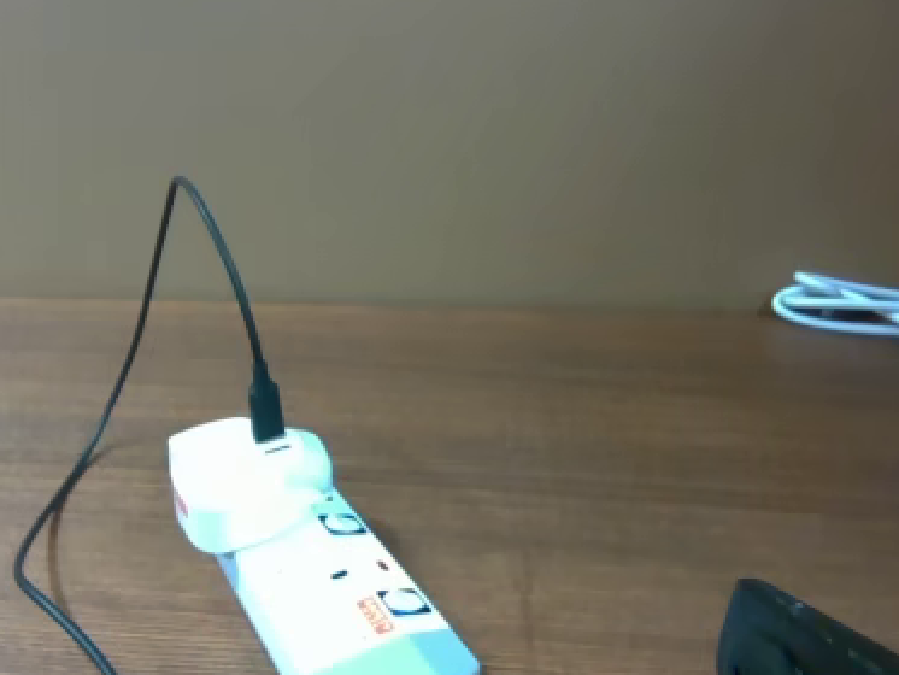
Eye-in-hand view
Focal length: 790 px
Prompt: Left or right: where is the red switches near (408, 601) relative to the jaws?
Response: Right.

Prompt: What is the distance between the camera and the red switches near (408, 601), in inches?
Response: 12.5 in.

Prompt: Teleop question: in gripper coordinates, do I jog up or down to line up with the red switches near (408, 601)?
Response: Down.

